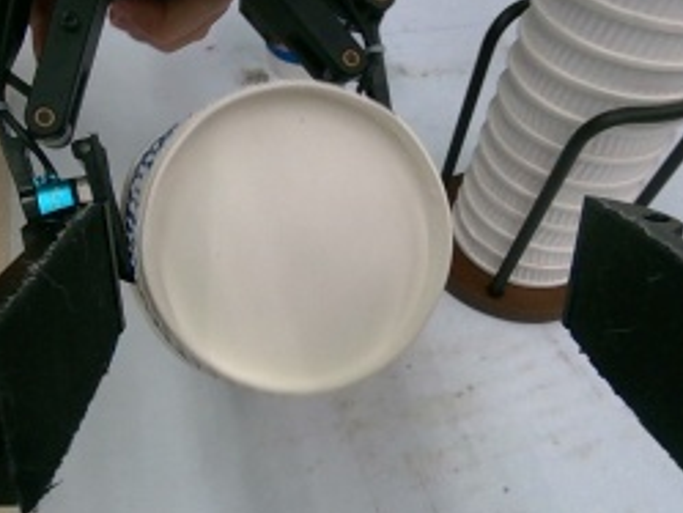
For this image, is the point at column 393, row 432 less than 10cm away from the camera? Nope.
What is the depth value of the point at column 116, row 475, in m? The camera is 0.240m from the point at column 116, row 475.
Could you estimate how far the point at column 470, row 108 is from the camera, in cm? 29.9cm or so.
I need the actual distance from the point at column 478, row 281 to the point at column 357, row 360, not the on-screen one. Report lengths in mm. Close to 175mm.
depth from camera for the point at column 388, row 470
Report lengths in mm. Around 257mm.
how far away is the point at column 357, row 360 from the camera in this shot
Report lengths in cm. I'd say 15.6cm.
